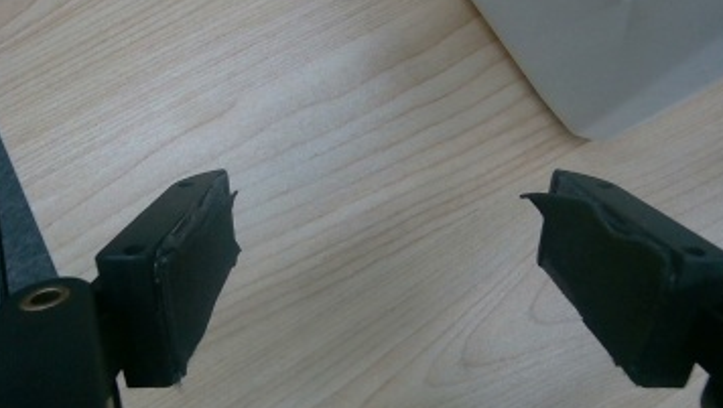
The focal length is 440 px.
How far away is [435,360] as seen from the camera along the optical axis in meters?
0.161

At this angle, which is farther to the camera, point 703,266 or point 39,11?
point 39,11

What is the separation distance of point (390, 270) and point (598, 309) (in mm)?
87

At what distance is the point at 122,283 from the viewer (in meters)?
0.070

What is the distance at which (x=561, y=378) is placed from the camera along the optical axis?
0.526 ft

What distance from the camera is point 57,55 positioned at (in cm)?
18.2

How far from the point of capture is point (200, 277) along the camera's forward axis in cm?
8.6

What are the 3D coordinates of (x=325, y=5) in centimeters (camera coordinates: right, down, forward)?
(-1.5, -8.5, 18.8)

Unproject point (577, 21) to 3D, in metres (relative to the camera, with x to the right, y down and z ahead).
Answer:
(0.066, -0.056, 0.134)

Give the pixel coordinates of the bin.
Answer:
[626,31]

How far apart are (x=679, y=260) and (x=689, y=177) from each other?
135 mm

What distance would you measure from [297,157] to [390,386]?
0.093 m

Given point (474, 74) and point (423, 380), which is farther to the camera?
point (474, 74)

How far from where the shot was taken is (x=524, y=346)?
0.163 m

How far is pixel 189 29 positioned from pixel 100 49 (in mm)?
38

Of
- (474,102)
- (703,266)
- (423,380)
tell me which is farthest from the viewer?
(474,102)

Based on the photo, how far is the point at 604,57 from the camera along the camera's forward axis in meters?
0.133

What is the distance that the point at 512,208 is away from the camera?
0.173 metres
